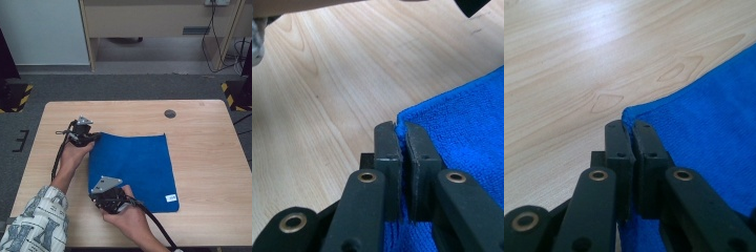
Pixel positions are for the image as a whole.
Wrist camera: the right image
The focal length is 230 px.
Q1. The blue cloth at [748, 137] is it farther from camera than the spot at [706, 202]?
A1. Yes.

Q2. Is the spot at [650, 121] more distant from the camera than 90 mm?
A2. Yes.

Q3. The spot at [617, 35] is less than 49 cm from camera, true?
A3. Yes.

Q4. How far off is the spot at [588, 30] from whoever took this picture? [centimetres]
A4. Roughly 23.0 cm.

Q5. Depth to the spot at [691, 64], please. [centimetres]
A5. Roughly 22.7 cm.

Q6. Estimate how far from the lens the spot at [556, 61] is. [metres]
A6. Roughly 0.200 m.

